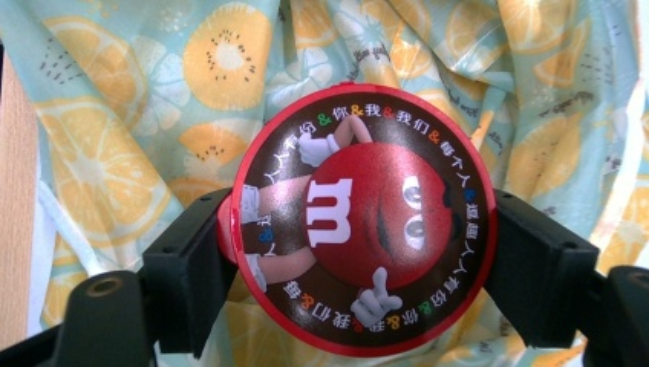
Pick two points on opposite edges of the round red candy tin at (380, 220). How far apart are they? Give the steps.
True size ≈ 6.4 cm
Edges: (231, 220), (495, 220)
Size in pixels = 495 - 231 = 264 px
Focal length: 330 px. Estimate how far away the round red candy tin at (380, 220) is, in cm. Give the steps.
Distance = focal length * true size / size in pixels = 330 * 6.4 / 264 = 8.0 cm
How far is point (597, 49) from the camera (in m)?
0.132
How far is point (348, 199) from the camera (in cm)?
7.9
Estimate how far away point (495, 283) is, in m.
0.084
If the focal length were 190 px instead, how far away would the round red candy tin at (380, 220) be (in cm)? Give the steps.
Distance = focal length * true size / size in pixels = 190 * 6.4 / 264 = 4.6 cm
